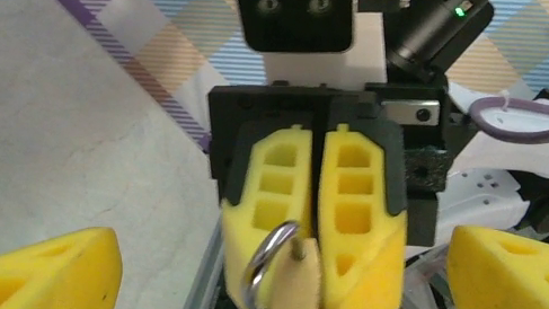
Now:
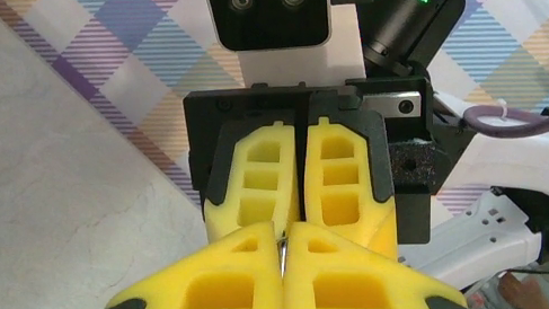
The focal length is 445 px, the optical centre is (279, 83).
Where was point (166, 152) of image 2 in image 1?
[163, 85]
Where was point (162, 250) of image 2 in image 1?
[157, 180]
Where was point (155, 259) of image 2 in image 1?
[149, 188]
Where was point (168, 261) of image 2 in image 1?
[162, 190]
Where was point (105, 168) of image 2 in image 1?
[101, 96]
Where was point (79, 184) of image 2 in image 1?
[74, 109]
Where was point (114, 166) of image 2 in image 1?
[110, 94]
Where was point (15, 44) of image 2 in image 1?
out of view
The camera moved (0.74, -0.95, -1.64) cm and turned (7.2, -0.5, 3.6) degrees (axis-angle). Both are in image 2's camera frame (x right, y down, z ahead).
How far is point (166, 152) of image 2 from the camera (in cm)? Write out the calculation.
Same point in image 1: (163, 85)
Lens distortion: small
Without the rotation = (163, 85) rotated by (-7.2, 0.5, -3.6) degrees = (168, 148)
Disparity in y = 148 - 152 = -4 px, too small to triangulate
Estimated depth ≈ 75.2 cm
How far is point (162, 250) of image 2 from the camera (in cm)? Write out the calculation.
Same point in image 1: (157, 180)
Lens distortion: small
Without the rotation = (157, 180) rotated by (-7.2, 0.5, -3.6) degrees = (165, 248)
Disparity in x = 165 - 162 = 3 px, too small to triangulate
Estimated depth ≈ 52.8 cm
